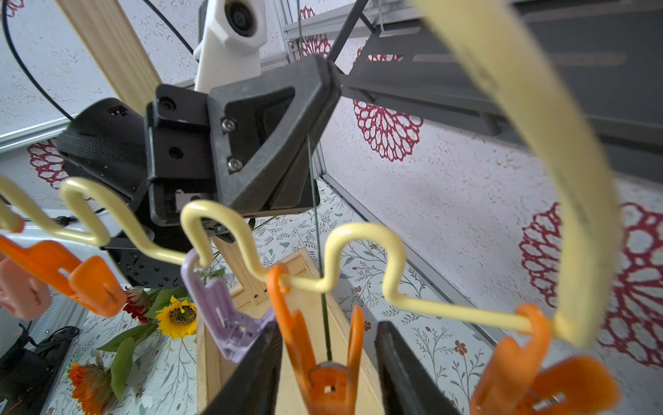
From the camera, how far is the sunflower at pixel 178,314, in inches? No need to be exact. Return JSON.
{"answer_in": 19}
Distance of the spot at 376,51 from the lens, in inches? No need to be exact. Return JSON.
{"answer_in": 12}
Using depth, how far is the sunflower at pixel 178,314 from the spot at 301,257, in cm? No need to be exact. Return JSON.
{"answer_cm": 27}
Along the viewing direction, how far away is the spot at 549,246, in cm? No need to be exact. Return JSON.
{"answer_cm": 27}
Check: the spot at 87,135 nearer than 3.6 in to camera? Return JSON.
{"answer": false}
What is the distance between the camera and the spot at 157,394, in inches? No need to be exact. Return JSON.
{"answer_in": 16}
